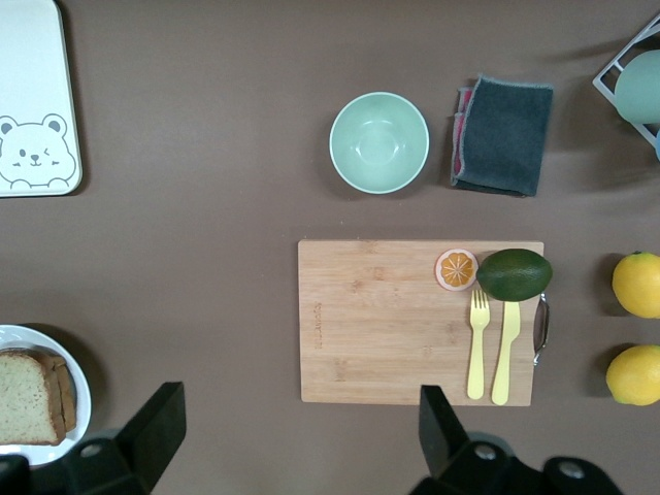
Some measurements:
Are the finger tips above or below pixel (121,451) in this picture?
In the picture, the finger tips are above pixel (121,451).
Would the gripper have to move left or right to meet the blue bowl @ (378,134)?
My answer: right.
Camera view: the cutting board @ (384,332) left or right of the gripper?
The answer is right.
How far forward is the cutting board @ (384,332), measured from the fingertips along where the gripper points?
15.4 inches from the fingertips.
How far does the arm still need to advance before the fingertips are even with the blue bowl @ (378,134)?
15.1 inches along the approach axis.
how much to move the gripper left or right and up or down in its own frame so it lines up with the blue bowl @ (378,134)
Shift 3.0 inches right and 6.6 inches up.
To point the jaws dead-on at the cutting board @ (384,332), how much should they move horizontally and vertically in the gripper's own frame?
Move 3.4 inches right and 4.1 inches down.
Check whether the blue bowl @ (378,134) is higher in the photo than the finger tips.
Yes.
